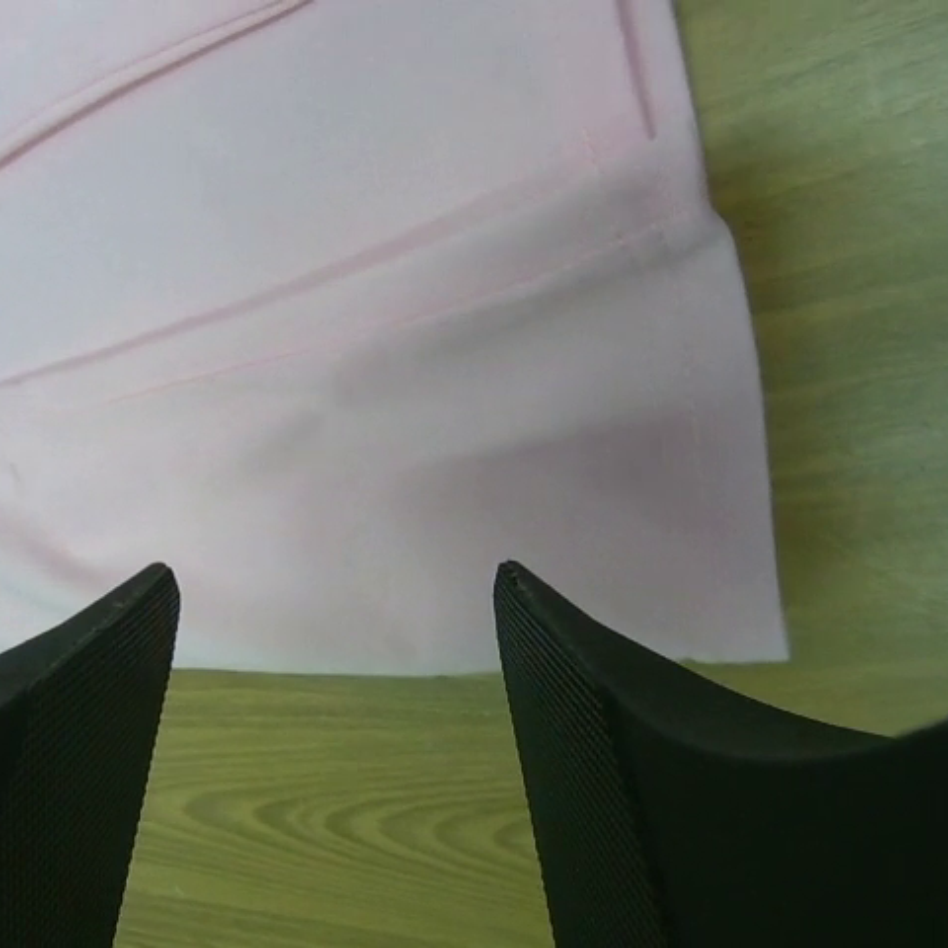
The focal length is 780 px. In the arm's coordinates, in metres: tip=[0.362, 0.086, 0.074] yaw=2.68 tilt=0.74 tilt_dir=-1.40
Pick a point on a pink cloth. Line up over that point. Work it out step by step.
Pink cloth: at (332, 307)
Going straight down, the gripper lands at: (449, 495)
Offset right in the picture ≈ -0.032 m
Offset up in the picture ≈ 0.046 m
Picture right, in the arm's axes = (cos(yaw), sin(yaw)) = (cos(2.68), sin(2.68)) = (-0.895, 0.445)
Picture up, in the arm's axes = (-sin(yaw), cos(yaw)) = (-0.445, -0.895)
Move = offset right · picture right + offset up · picture up = -0.032 · (-0.895, 0.445) + 0.046 · (-0.445, -0.895) = (0.008, -0.055) m
Target = tip + move = (0.362, 0.086) + (0.008, -0.055) = (0.370, 0.031) m
Length of the move = √(0.008² + (-0.055)²) = 0.056 m
Lined up to begin with (within 0.02 m)? 0.056 ≥ 0.02, so no
